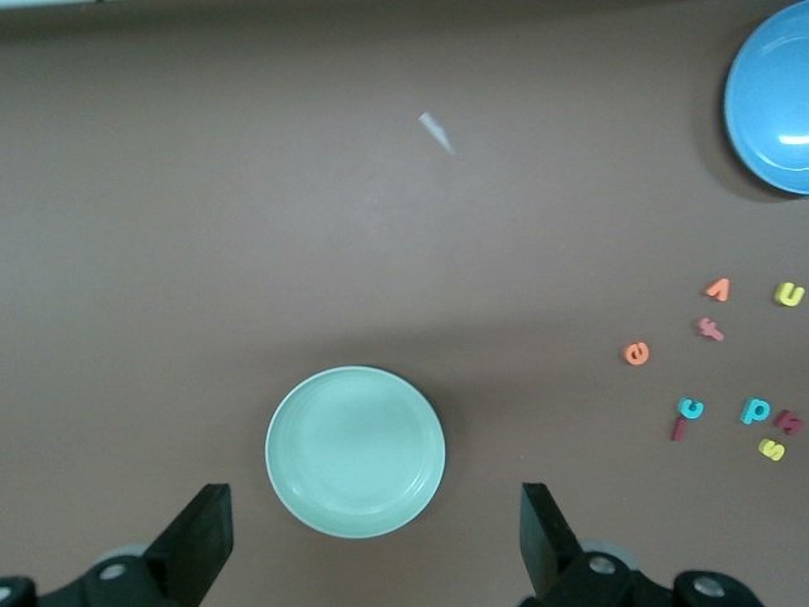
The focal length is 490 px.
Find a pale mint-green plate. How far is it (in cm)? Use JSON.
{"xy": [355, 436], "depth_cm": 55.8}
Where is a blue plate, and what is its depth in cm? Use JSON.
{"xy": [767, 81], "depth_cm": 52.1}
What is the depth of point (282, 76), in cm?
51.8
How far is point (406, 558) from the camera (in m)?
0.581
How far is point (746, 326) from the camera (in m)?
0.555
